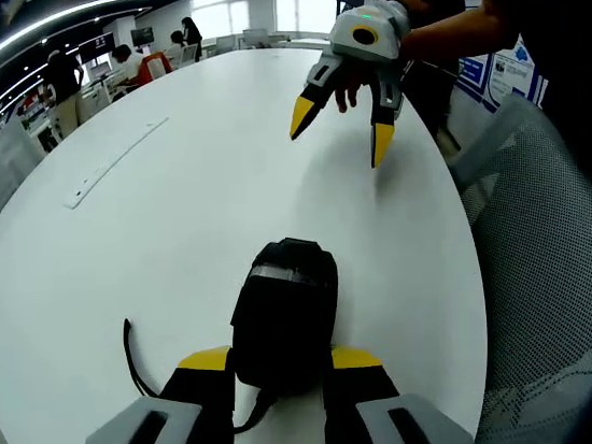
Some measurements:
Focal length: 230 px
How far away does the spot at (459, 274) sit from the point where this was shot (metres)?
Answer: Approx. 0.188 metres.
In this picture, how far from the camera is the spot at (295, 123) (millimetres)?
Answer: Approx. 238 millimetres.
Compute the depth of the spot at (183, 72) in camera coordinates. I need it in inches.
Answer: Approx. 34.2 inches.
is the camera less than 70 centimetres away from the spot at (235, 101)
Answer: Yes.
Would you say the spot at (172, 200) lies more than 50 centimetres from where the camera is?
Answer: No.
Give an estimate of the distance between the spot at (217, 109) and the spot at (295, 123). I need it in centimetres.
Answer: Approx. 29.9 centimetres.
